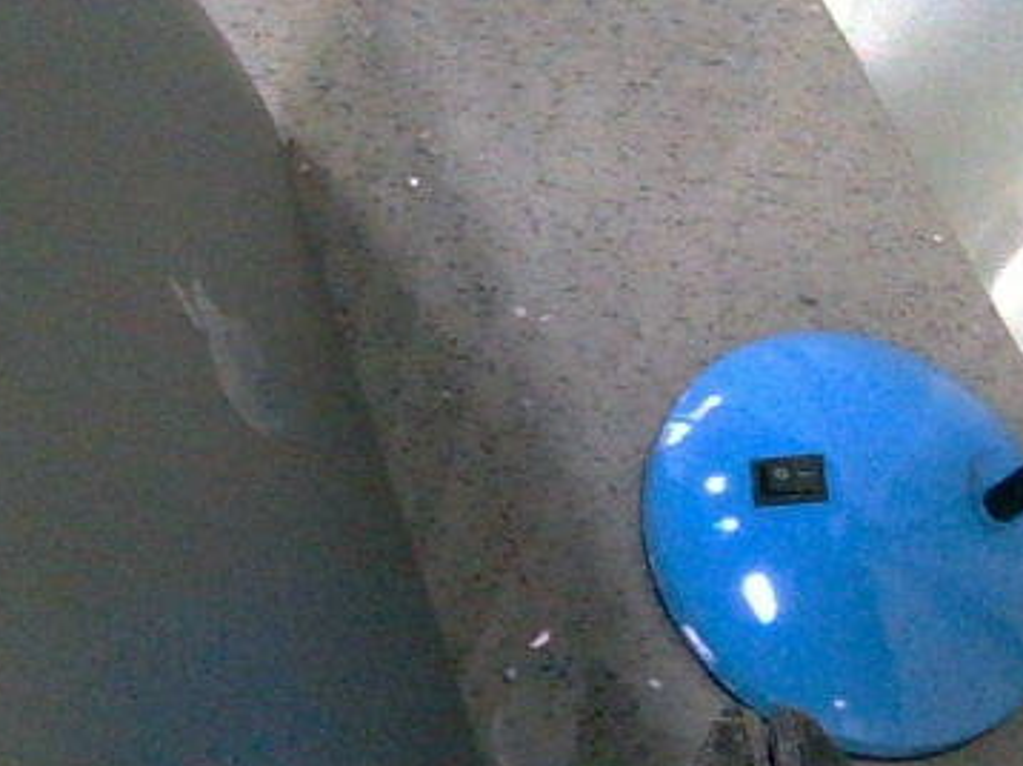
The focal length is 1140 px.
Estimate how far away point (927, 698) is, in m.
0.322
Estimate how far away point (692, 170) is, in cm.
40.9
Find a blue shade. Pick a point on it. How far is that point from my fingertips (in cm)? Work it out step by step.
Where the fingertips would meet: at (731, 746), depth ≈ 10.0 cm
Blue shade: at (878, 607), depth ≈ 32.0 cm
Ahead = object depth - fingertip depth = 32.0 - 10.0 = 22.0 cm
Right of the fingertips ≈ 5.9 cm
Down from the fingertips ≈ 1.0 cm
Total distance = sqrt(ahead^2 + right^2 + down^2) = sqrt(22.0^2 + 5.9^2 + 1.0^2) = 22.8 cm
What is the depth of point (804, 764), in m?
0.089
